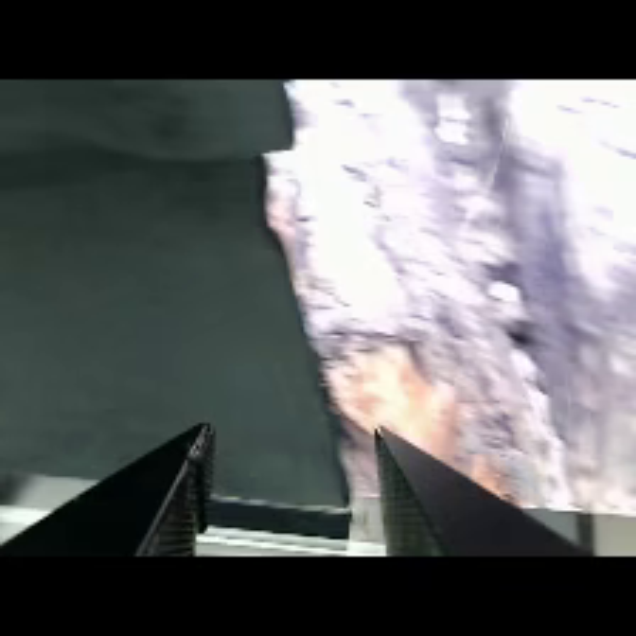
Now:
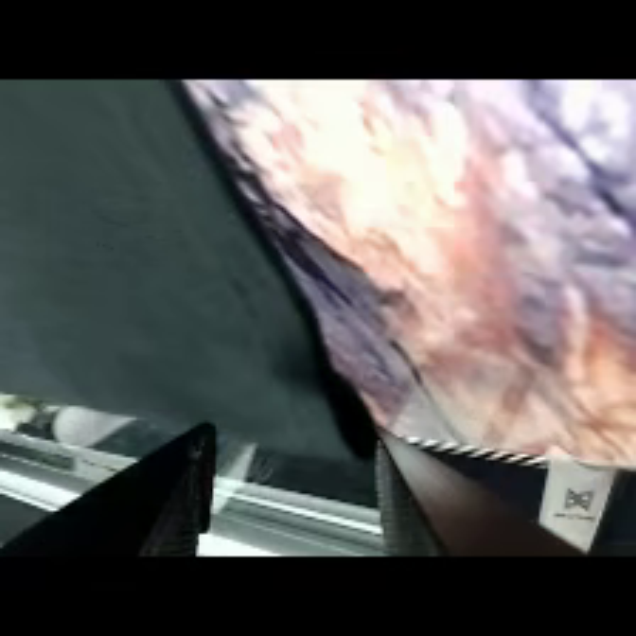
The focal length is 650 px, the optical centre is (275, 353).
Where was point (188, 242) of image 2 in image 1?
[275, 399]
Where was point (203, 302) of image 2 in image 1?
[269, 427]
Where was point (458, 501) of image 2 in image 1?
on the gripper
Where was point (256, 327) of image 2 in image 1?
[299, 441]
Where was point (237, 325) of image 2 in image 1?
[286, 439]
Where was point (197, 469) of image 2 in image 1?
on the gripper
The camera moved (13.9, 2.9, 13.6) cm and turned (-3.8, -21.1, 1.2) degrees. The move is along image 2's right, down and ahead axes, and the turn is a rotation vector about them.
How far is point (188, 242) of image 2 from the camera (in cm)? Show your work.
Same point in image 1: (275, 399)
Lens distortion: small
Without the rotation = (275, 399) rotated by (3.8, 21.1, -1.2) degrees = (526, 354)
Parallax in x = 526 - 188 = 338 px
Pixels from centre = 526 - 275 = 251 px
Depth = (focal length * move right - pixels from centre * move ahead) / parallax = (650 * 13.9 - 251 * 13.6) / 338 = (9035 - 3413.6) / 338 = 5621.4 / 338 = 16.6 cm
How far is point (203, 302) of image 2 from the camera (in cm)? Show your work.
Same point in image 1: (269, 427)
Lens distortion: small
Without the rotation = (269, 427) rotated by (3.8, 21.1, -1.2) degrees = (520, 384)
Parallax in x = 520 - 203 = 317 px
Pixels from centre = 520 - 275 = 245 px
Depth = (focal length * move right - pixels from centre * move ahead) / parallax = (650 * 13.9 - 245 * 13.6) / 317 = (9035 - 3332) / 317 = 5703 / 317 = 18.0 cm
